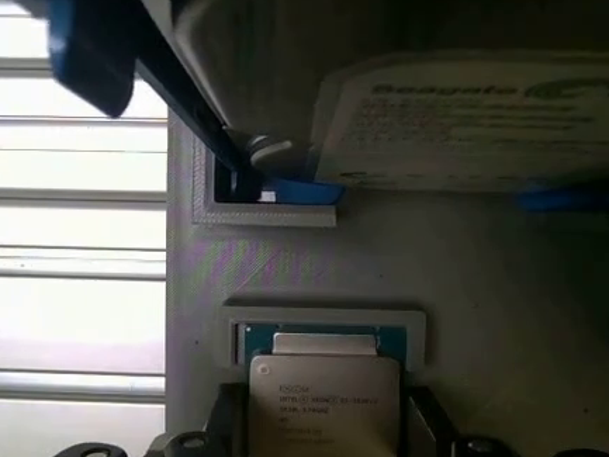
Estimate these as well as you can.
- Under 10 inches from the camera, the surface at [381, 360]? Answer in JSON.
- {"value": true}
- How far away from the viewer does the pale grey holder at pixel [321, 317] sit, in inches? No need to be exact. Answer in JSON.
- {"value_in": 6}
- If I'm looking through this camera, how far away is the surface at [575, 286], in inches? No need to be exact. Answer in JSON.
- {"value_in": 6}
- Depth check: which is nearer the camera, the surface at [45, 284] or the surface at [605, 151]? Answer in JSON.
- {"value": "surface at [605, 151]"}
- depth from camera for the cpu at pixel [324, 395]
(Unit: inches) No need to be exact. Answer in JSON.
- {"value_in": 6}
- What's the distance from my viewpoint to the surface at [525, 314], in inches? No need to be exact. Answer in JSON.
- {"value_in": 7}
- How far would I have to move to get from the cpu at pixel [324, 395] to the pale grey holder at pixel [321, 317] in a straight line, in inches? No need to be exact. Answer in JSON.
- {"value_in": 1}
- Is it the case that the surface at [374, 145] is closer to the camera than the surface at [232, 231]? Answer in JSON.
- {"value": true}
